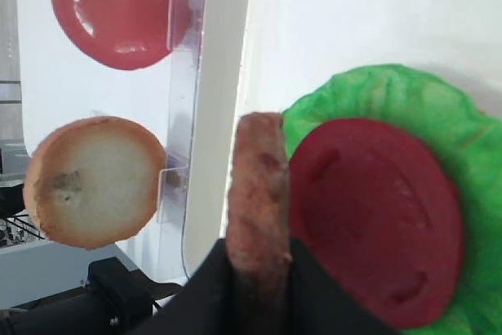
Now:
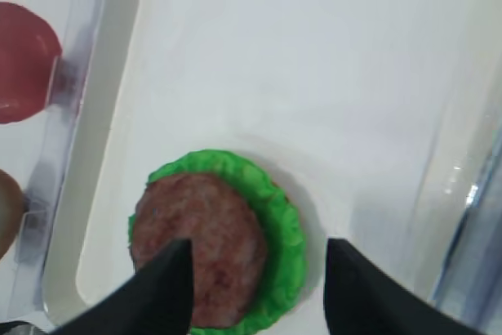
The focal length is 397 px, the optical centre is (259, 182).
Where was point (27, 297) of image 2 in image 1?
[177, 258]
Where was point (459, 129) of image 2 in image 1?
out of view
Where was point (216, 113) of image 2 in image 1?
[377, 11]
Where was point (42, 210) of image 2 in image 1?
[183, 167]
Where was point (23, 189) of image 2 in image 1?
[165, 145]
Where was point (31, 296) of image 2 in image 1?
[180, 258]
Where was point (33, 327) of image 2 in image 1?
hidden
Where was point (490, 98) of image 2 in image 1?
out of view
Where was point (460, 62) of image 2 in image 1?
out of view
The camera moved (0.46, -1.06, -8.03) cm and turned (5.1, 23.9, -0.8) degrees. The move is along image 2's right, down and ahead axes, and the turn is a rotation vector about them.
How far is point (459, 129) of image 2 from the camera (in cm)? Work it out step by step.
In image 1: out of view, so can't triangulate
Depth ≈ 21.0 cm
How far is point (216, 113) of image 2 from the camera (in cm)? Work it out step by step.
In image 1: (377, 11)
Lens distortion: small
With the camera's turn undone = (377, 11) rotated by (-5.1, -23.9, 0.8) degrees = (209, 57)
Parallax in y = 57 − 113 = -56 px
Pixels from centre = 57 − 182 = -125 px
Depth = (focal length × move down − pixels from centre × move ahead) / parallax = (397 × (-1.06) − (-125) × (-8.03)) / (-56) = (-420.82 − 1003.75) / (-56) = -1424.57 / (-56) = 25.4 cm
